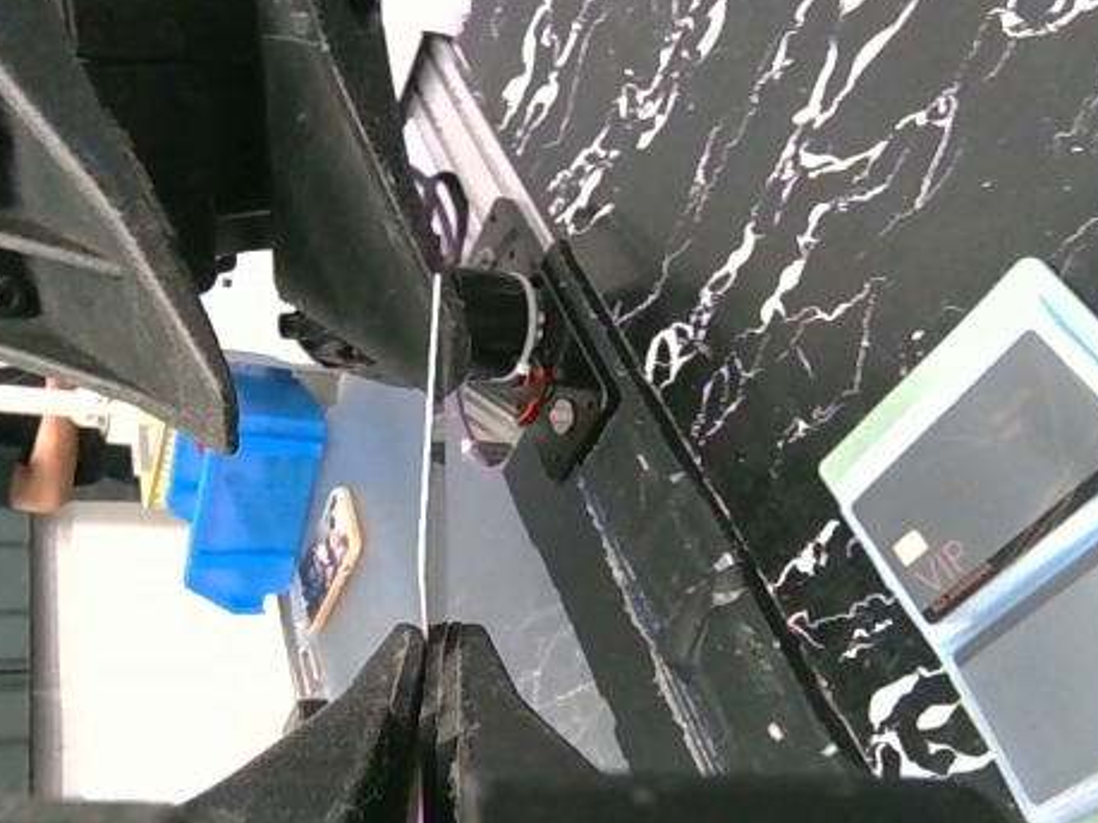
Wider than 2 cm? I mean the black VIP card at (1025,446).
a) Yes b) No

a

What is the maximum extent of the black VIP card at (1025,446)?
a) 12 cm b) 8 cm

b

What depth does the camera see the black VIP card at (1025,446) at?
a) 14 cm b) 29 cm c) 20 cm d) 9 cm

b

